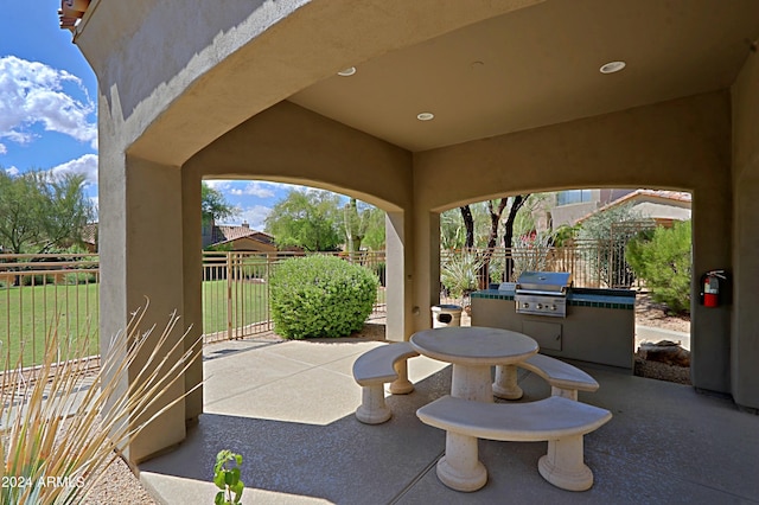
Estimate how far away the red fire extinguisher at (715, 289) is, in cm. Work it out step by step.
Edges: (714, 270), (714, 307)
Real span ≈ 39.0 cm
Span in the image = 307 - 270 = 37 px
Focal length ≈ 360 px
Distance from the camera = focal length * real span / span in the image = 360 * 39.0 / 37 = 379.5 cm
